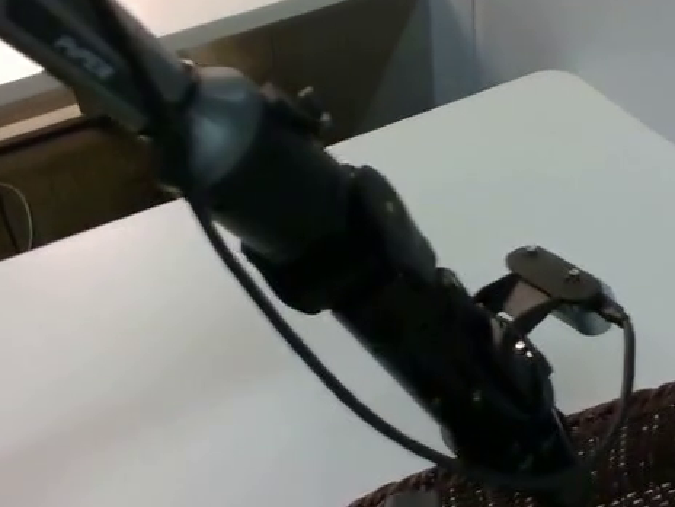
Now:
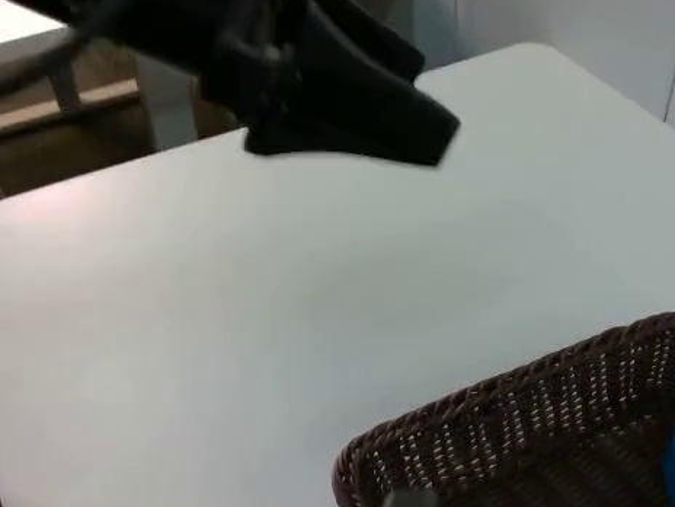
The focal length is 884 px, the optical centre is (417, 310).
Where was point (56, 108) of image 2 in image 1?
[76, 113]
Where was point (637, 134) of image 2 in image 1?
[664, 171]
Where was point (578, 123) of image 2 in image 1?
[601, 159]
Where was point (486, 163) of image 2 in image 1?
[505, 207]
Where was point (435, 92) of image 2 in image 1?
[453, 127]
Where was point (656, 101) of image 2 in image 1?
out of view
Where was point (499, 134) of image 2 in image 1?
[519, 174]
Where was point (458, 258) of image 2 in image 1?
hidden
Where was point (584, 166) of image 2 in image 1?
[607, 209]
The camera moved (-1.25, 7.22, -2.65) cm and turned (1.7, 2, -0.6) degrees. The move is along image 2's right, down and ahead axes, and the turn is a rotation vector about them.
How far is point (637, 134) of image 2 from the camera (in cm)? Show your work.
Same point in image 1: (664, 171)
Lens distortion: small
With the camera's turn undone = (664, 171) rotated by (-1.7, -2, 0.6) degrees = (631, 201)
Disparity in y = 201 − 134 = 67 px
Pixels from centre = 201 − 310 = -109 px
Depth = (focal length × move down − pixels from centre × move ahead) ÷ disparity = (884 × 7.22 − (-109) × (-2.65)) ÷ 67 = (6382.48 − 288.85) ÷ 67 = 6093.63 ÷ 67 = 90.9 cm
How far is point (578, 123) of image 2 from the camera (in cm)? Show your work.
Same point in image 1: (601, 159)
Lens distortion: small
With the camera's turn undone = (601, 159) rotated by (-1.7, -2, 0.6) degrees = (570, 189)
Disparity in y = 189 − 123 = 66 px
Pixels from centre = 189 − 310 = -121 px
Depth = (focal length × move down − pixels from centre × move ahead) ÷ disparity = (884 × 7.22 − (-121) × (-2.65)) ÷ 66 = (6382.48 − 320.65) ÷ 66 = 6061.83 ÷ 66 = 91.8 cm
